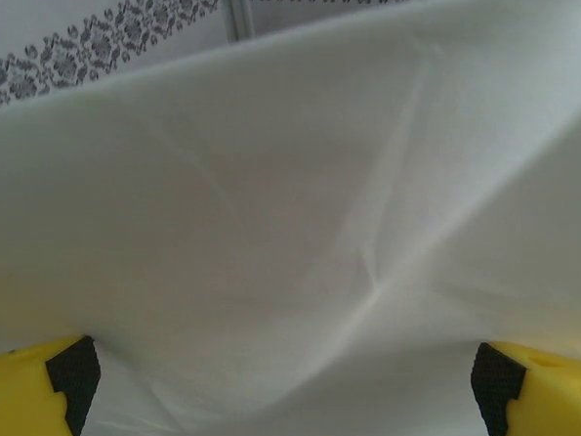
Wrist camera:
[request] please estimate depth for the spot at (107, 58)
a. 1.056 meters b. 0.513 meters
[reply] b.
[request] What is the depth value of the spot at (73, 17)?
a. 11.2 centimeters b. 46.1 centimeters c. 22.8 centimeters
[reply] b.
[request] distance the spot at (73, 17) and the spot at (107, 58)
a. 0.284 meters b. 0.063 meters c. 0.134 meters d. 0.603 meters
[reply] b.
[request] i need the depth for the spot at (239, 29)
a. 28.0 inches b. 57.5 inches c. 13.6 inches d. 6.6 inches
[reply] a.
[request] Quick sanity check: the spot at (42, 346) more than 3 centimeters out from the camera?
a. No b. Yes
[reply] b.
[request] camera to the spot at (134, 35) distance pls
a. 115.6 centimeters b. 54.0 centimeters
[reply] b.
